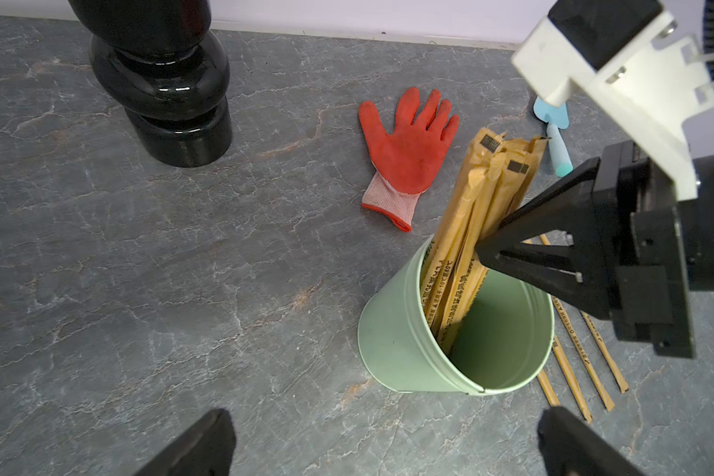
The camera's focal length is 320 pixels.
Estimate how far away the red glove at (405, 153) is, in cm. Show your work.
Real size ≈ 10.8 cm
Edges: (364, 134), (439, 169)
Size in pixels = √((439 − 364)² + (169 − 134)²) = 83 px
Distance from the camera = focal length × real size ÷ size in pixels = 320 × 10.8 ÷ 83 = 41.6 cm
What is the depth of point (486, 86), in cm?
55.1
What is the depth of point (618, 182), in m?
0.134
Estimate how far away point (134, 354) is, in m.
0.269
